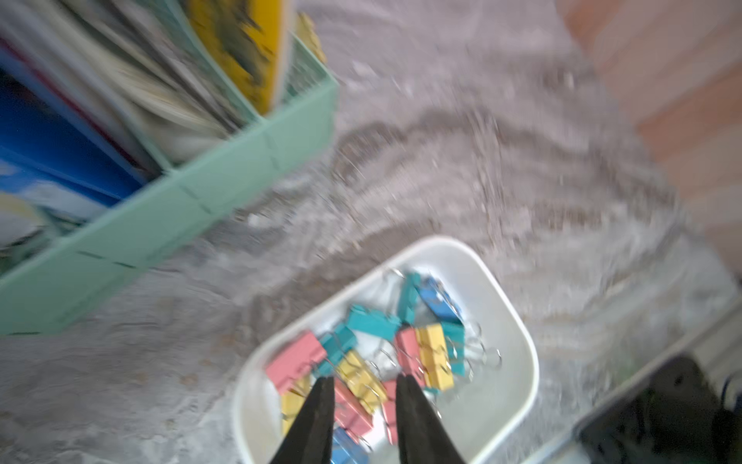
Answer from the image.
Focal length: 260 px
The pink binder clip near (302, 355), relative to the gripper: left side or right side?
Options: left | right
left
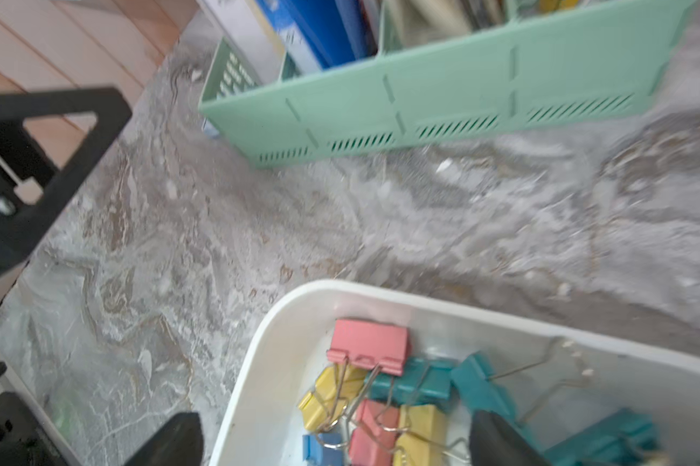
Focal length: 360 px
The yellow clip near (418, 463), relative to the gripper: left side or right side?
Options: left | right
right
